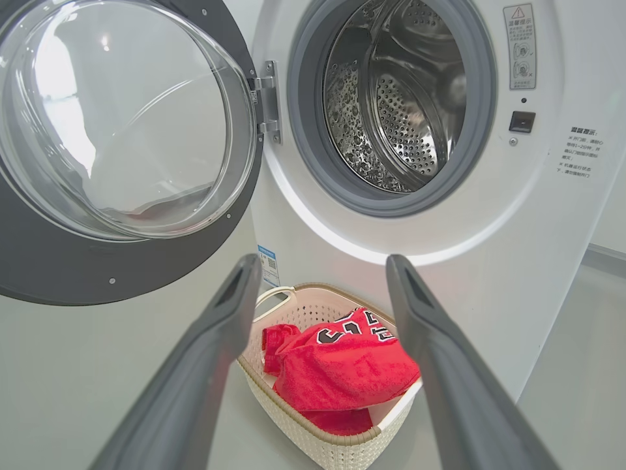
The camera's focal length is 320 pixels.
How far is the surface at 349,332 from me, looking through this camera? It's 49.0 centimetres away.
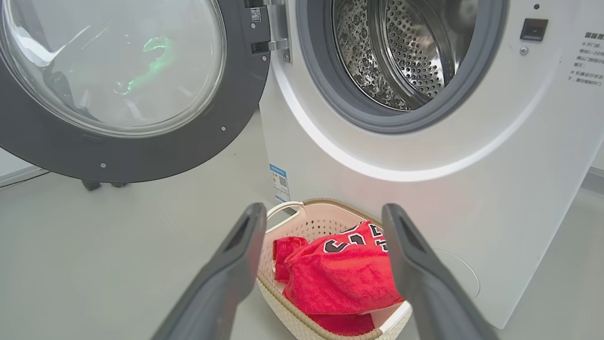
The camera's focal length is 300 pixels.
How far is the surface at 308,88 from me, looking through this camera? It's 57.1 centimetres away.
